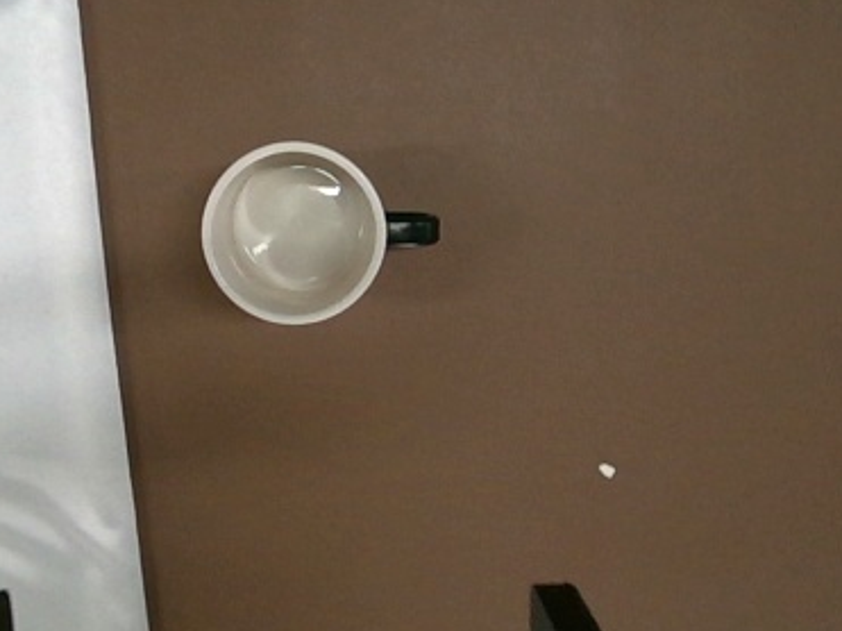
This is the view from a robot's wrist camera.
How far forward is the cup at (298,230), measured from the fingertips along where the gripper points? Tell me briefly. About 379 millimetres, forward only.
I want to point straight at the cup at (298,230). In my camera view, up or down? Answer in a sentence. Go up.
